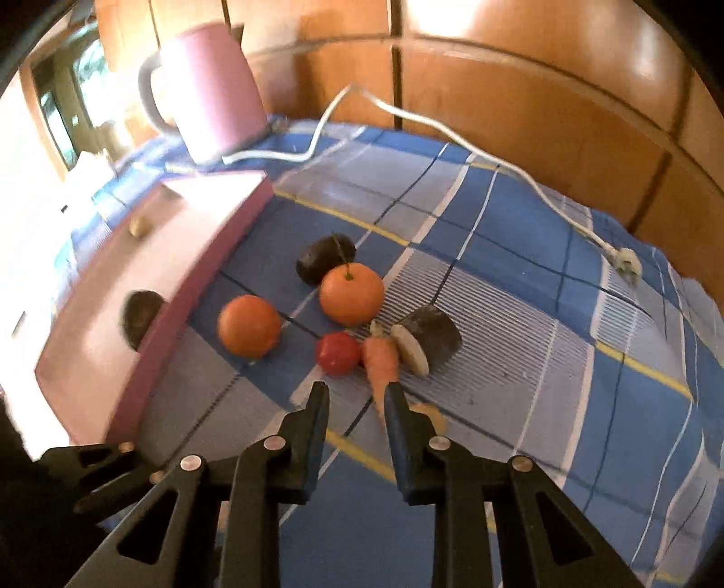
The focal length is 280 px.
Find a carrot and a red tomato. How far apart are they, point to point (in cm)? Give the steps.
Carrot: at (380, 358), depth ≈ 15.1 cm
Red tomato: at (338, 350), depth ≈ 15.3 cm
Offset across the image ≈ 2.4 cm
Depth offset = 15.3 − 15.1 = 0.2 cm
Straight-line distance = √(offset across the image² + depth offset²) = √(2.4² + 0.2²) = 2.4 cm
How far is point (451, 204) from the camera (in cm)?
24.7
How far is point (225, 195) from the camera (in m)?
0.270
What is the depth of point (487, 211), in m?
0.237
